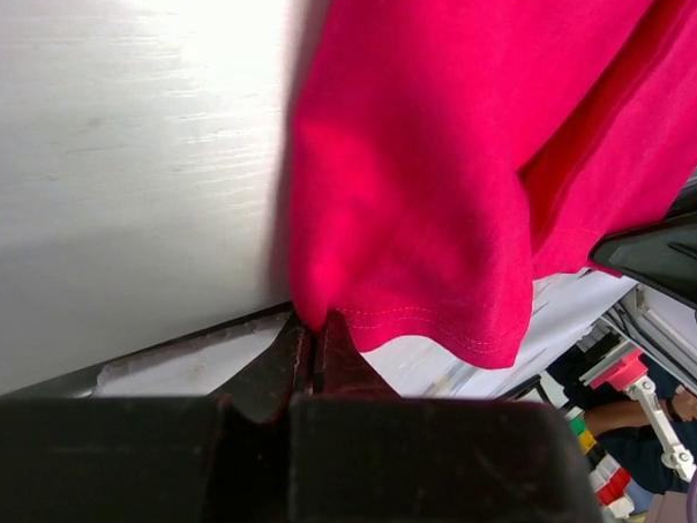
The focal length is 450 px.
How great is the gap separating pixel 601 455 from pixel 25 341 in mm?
3163

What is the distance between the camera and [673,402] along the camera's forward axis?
133.6 centimetres

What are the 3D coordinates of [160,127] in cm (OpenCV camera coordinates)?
(-3.1, -2.2, 7.5)

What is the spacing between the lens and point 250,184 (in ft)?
0.32

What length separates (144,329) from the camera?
0.367ft

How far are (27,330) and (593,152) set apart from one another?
0.16m

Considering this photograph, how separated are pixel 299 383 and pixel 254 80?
0.06 metres

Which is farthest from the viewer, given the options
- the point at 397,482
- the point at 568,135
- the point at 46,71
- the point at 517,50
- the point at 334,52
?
the point at 568,135

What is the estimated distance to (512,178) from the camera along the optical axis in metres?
0.12

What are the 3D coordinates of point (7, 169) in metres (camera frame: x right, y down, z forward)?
(-0.051, -0.014, 0.066)

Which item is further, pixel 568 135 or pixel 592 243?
pixel 592 243

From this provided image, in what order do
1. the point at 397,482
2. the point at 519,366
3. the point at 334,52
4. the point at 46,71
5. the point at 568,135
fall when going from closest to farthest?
the point at 397,482, the point at 46,71, the point at 334,52, the point at 568,135, the point at 519,366

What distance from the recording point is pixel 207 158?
8.5 centimetres

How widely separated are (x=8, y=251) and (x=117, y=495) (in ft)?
0.21

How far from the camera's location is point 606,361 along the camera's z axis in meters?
1.39

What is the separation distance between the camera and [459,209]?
0.12m

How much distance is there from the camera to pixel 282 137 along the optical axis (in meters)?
0.09

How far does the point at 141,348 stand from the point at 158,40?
0.08 m

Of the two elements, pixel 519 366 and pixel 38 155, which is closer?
pixel 38 155

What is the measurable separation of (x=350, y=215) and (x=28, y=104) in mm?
72

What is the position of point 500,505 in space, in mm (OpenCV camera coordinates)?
(10, 16, 30)

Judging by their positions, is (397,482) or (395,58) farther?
(395,58)

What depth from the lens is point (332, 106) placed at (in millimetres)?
90
